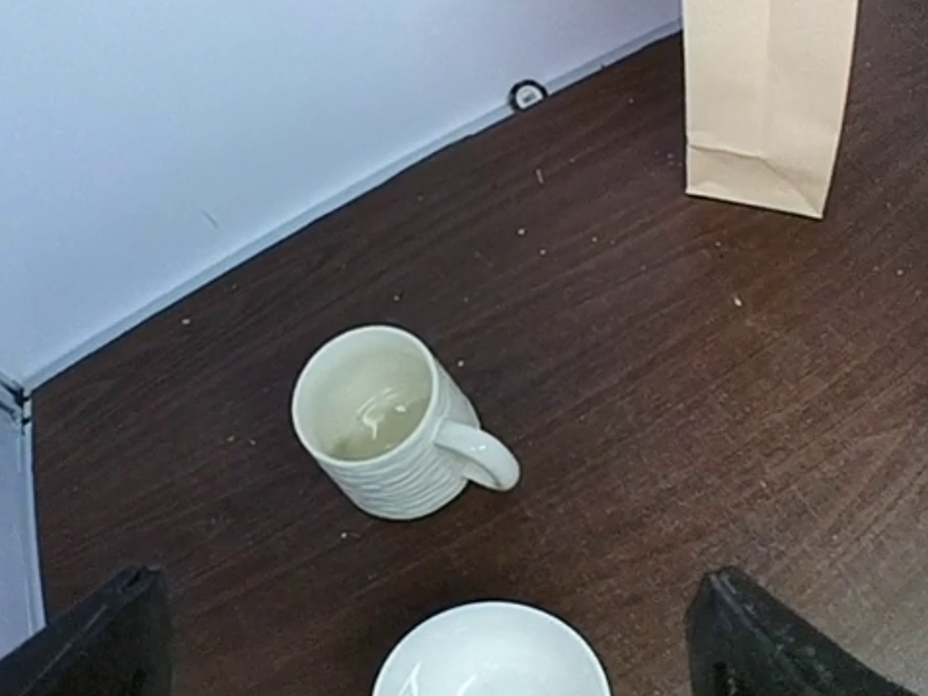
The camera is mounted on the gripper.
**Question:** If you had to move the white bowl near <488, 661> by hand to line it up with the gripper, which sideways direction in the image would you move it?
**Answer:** left

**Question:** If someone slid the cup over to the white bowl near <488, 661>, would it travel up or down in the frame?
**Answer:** down

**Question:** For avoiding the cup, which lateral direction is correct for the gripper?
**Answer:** right

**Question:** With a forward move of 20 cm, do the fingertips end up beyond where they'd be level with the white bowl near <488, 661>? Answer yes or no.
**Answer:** Yes.

